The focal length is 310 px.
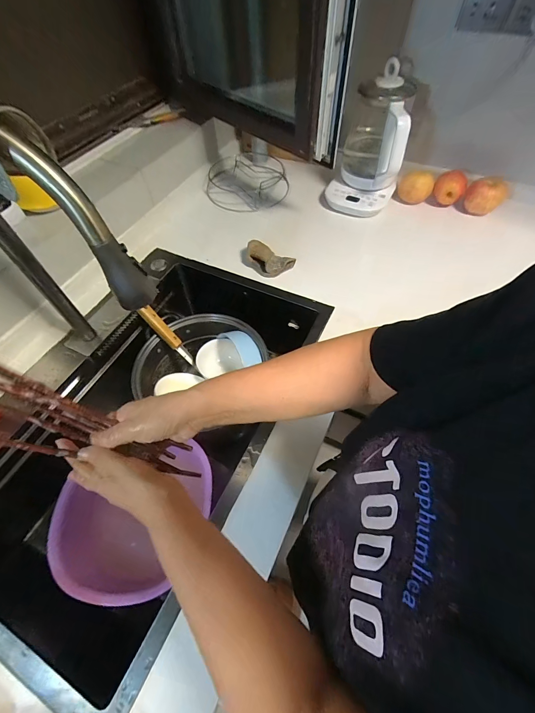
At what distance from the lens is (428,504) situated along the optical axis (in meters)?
0.22

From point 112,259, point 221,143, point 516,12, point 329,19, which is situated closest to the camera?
point 112,259

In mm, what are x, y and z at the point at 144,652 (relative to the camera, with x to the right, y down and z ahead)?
(-145, 349, 364)

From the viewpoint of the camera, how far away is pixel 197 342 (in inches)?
29.38

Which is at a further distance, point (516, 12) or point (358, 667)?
point (516, 12)

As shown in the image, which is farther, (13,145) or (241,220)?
(241,220)

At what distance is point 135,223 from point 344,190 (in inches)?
21.53

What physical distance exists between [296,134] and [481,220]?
0.54 m

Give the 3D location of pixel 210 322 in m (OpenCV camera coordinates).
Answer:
(-0.132, -0.078, 0.708)

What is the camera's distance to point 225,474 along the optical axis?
0.66 meters

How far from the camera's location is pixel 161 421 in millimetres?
312

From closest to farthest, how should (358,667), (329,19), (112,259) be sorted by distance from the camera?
(358,667) < (112,259) < (329,19)

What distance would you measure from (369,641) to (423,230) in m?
0.90

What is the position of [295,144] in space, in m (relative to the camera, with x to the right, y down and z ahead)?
(0.059, -0.439, 0.639)

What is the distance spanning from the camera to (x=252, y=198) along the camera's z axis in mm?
820

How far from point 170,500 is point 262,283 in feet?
1.63

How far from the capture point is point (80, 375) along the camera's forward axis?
594mm

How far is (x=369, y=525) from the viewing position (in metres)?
0.27

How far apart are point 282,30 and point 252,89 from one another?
0.648ft

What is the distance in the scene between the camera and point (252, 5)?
65.8cm

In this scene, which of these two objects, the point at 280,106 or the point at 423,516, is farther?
the point at 280,106

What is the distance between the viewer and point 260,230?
0.79 meters

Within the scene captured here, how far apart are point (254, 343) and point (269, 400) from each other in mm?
351
